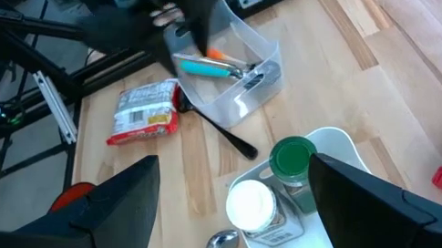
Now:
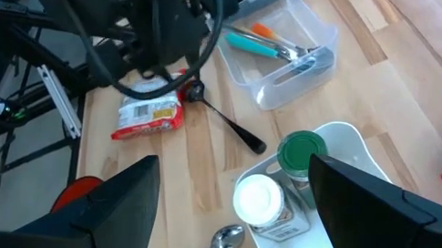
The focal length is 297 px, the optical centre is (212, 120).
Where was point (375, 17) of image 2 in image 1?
[366, 23]
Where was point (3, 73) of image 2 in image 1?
[0, 78]
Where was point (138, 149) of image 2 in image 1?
[134, 154]
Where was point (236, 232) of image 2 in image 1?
[230, 238]
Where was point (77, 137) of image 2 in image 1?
[73, 142]
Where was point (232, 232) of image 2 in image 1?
[227, 238]
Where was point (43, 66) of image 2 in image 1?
[39, 72]
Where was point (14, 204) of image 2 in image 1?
[10, 210]
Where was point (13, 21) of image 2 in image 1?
[8, 28]
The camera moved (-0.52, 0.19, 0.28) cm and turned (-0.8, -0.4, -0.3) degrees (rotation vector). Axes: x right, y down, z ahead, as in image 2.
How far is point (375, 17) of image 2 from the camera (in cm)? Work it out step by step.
Match in image 1: (366, 23)
Lens distortion: small
Corrected for the turn = (366, 23) rotated by (0.8, 0.4, 0.3) degrees = (370, 19)
Shift in x = 370 - 375 = -5 px, too small to triangulate
Estimated depth ≈ 42.4 cm
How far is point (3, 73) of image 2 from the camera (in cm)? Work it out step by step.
Match in image 1: (0, 78)
Lens distortion: small
Corrected for the turn = (0, 78) rotated by (0.8, 0.4, 0.3) degrees = (3, 73)
Shift in x = 3 - 3 = 0 px, too small to triangulate
Estimated depth ≈ 286.9 cm
